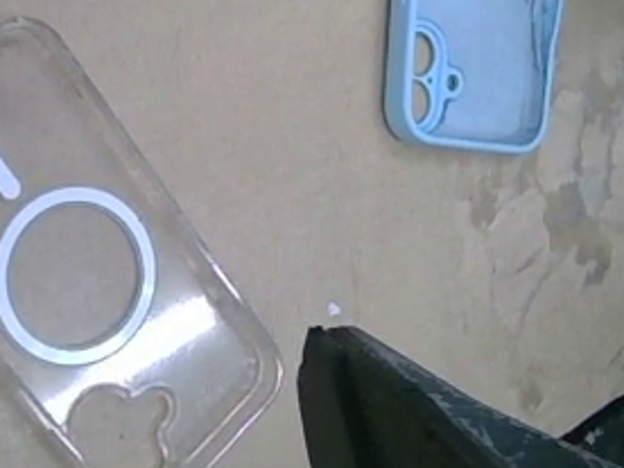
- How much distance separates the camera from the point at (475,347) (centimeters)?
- ~40.0 cm
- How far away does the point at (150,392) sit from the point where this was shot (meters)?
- ~0.311 m
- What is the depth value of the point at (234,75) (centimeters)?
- ~32.3 cm
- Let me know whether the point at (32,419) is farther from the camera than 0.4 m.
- Nope
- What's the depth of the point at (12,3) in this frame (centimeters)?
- ~27.4 cm
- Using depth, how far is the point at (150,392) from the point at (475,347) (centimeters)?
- ~14.3 cm
